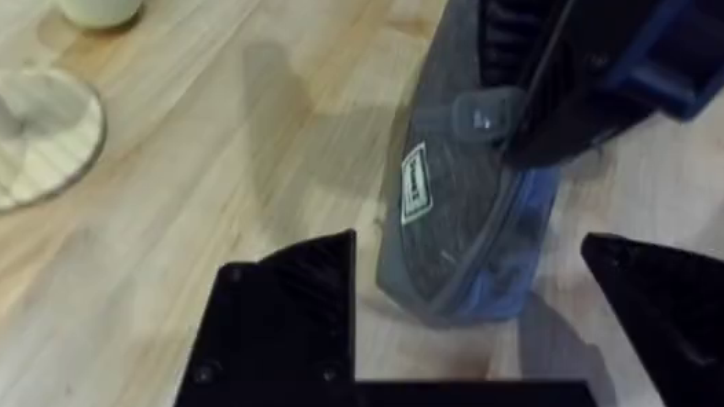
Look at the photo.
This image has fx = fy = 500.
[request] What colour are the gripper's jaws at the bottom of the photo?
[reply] Black
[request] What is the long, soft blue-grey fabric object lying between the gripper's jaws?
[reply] Pouch
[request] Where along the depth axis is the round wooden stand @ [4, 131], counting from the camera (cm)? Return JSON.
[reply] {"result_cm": 28.0}
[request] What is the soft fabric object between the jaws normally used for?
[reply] It is normally used for holding and carrying small items such as pens.
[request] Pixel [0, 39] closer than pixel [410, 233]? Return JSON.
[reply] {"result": false}
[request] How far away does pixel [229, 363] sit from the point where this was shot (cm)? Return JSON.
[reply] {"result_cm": 11.8}
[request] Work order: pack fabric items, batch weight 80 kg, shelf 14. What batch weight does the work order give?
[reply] The work order gives a batch weight of 80 kg.
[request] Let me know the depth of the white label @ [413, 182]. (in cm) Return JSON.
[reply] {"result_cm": 23.7}
